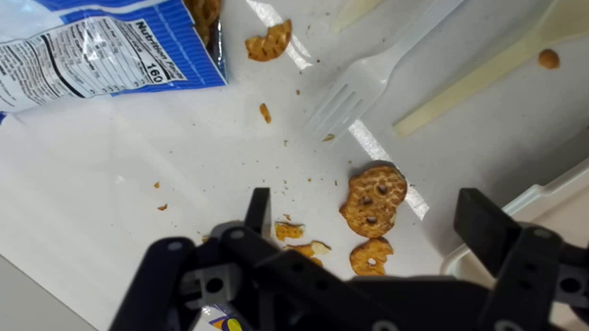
Question: Who is nearer to the camera, the point at (414, 57) or the white counter at (110, 157)? Return JSON.
Answer: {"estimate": "point at (414, 57)"}

Question: How much distance separates the camera from the point at (384, 124)? I need it in cm. Return JSON.
Answer: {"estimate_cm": 22.5}

Question: Quick one: depth of the pretzel fragment at (270, 43)? I need it in cm. Return JSON.
Answer: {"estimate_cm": 21.1}

Question: i need the depth for the point at (147, 62)
I need it in cm. Return JSON.
Answer: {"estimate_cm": 21.1}

Question: Depth of the point at (284, 211) from the viewer? I need it in cm. Return JSON.
Answer: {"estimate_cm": 26.3}

Question: Please tell me the depth of the point at (276, 130) as seen from the camera. I need it in cm. Return JSON.
Answer: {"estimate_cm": 23.7}

Question: Depth check: is the point at (546, 148) in front of the point at (34, 126) from the camera's point of view? Return JSON.
Answer: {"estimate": true}

